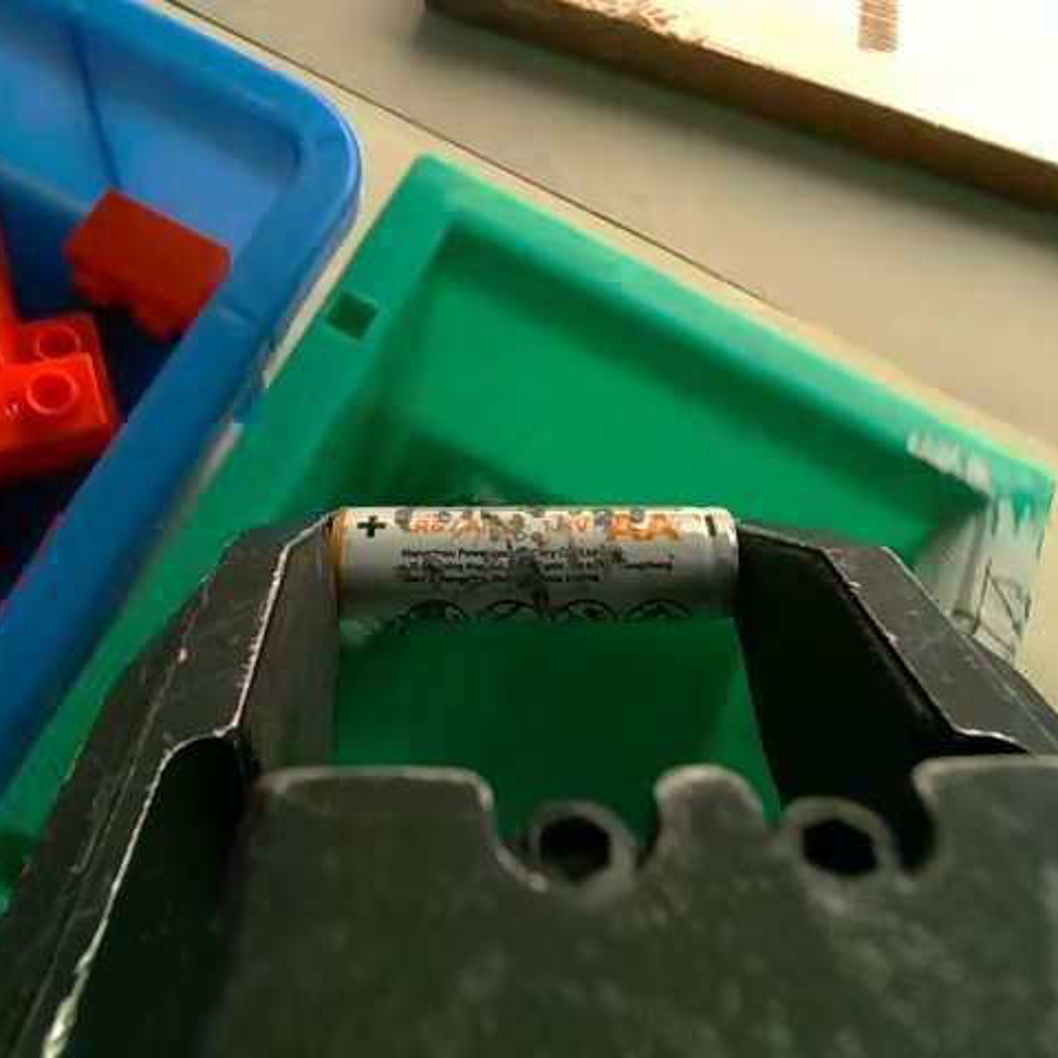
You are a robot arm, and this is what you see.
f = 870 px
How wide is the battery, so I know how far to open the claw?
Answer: Approx. 1.3 centimeters
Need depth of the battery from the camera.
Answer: Approx. 10.0 centimeters
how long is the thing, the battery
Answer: Approx. 4.5 centimeters
